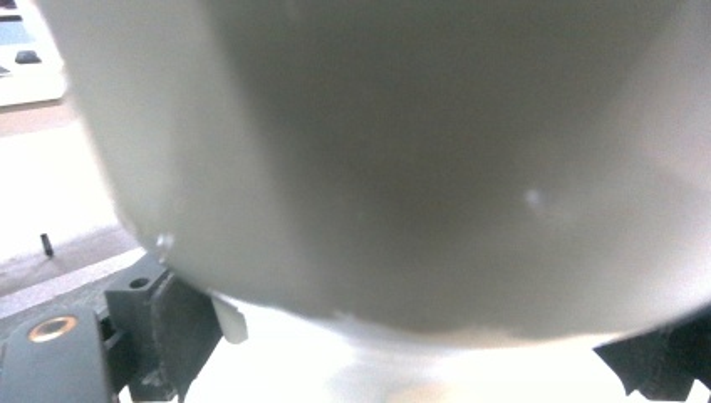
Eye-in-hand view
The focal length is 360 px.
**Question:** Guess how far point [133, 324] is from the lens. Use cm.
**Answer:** Approximately 6.7 centimetres

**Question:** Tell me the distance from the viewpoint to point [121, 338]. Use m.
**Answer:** Approximately 0.066 metres

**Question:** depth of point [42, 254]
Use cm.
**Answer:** Approximately 155.2 centimetres

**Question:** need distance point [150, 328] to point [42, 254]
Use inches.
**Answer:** Approximately 78.2 inches

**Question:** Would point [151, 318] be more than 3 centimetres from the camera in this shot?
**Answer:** Yes

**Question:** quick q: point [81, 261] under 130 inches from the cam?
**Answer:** Yes

